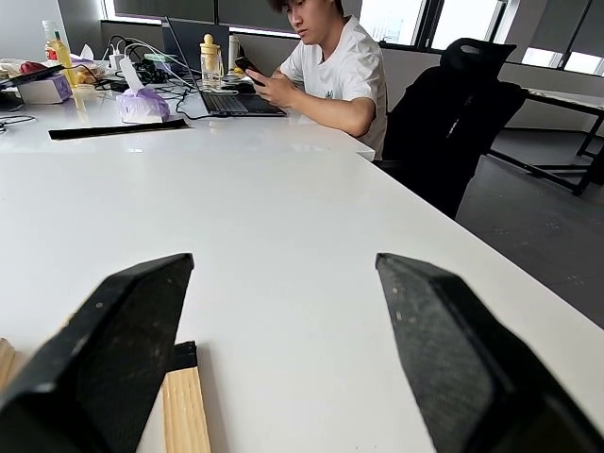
The distance from the camera to the surface at <364, 193> is sixteen inches.
The camera's distance to the surface at <235, 292> comes out to ten inches.
The camera is separated from the surface at <218, 373> by seven inches.
The vector from the surface at <314, 296> to the surface at <235, 292> has a length of three inches.
